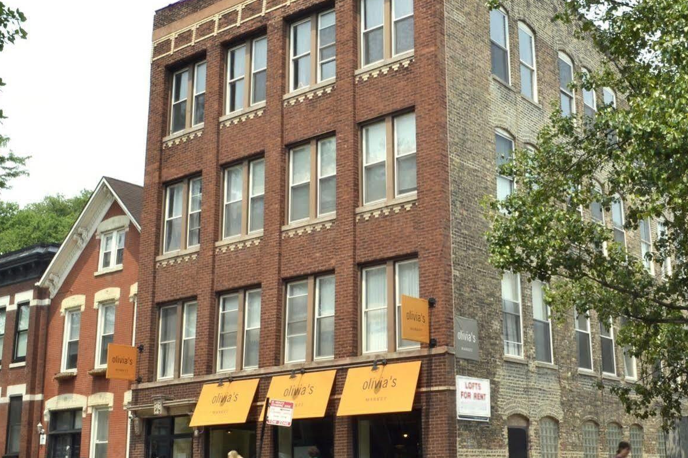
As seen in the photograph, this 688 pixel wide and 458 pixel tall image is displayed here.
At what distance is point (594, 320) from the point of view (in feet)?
92.0

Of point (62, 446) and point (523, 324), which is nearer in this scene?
point (523, 324)

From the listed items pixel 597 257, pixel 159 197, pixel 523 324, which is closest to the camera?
pixel 597 257

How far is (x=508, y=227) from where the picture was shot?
14427 millimetres

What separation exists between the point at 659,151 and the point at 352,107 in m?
14.1

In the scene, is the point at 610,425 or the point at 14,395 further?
the point at 14,395

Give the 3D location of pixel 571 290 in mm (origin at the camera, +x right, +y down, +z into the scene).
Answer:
(3698, 998, 15610)

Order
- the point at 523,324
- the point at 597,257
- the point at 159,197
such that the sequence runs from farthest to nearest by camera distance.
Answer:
the point at 159,197
the point at 523,324
the point at 597,257

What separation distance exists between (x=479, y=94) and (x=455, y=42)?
4.99ft

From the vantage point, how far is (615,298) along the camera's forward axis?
14.4m

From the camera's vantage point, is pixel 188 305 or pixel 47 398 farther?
pixel 47 398

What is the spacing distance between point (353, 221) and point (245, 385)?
16.7 ft

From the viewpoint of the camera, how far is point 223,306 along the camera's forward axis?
27307 mm

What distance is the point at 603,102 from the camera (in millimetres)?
31288

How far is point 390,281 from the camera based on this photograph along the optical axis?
2320 cm

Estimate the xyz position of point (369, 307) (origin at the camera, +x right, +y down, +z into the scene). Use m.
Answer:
(0.62, 1.90, 23.67)

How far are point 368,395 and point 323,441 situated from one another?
2.15m

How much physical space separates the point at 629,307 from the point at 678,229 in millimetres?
1395

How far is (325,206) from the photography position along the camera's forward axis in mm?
25254

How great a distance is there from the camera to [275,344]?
82.5 ft

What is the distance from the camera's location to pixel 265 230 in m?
26.2

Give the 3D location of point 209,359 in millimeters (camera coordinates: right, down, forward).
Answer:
(-3579, 3509, 26822)

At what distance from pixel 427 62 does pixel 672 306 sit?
11.6m
